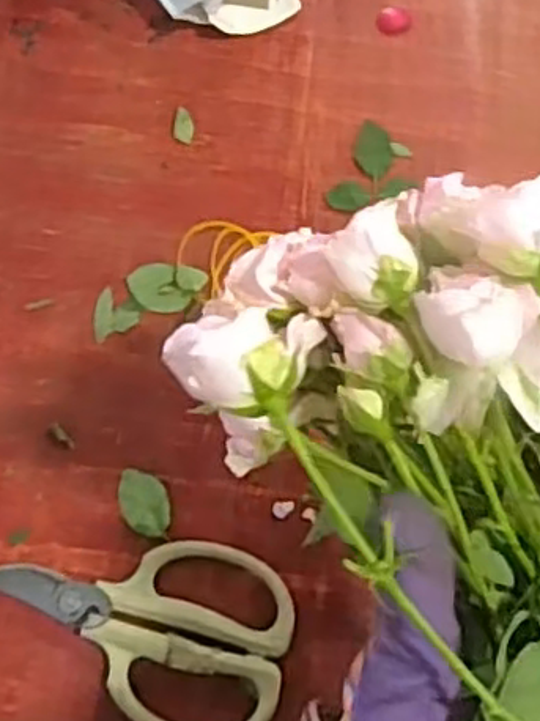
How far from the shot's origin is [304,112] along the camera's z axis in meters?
0.62

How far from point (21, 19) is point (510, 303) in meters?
0.48

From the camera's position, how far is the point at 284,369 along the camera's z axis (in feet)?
0.94

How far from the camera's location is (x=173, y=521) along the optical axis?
54.2 centimetres

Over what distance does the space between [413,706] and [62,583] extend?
0.26m

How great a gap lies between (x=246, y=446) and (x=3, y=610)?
0.24 metres

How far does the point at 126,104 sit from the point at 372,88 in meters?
0.17

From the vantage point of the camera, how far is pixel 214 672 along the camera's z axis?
0.52 m

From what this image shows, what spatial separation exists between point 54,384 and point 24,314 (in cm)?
4.8

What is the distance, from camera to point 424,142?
0.61m

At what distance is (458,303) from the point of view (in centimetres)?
26.6

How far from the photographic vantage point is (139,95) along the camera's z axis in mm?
614

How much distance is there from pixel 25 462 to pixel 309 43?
33.4 centimetres

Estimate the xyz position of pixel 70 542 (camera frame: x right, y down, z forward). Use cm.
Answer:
(-10.9, 9.6, 53.6)

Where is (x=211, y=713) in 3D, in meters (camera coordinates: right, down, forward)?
(-0.031, 0.175, 0.522)

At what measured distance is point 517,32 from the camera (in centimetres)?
65.5

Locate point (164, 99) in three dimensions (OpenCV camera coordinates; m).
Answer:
(-0.071, -0.174, 0.613)

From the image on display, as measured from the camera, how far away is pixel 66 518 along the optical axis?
1.774 feet
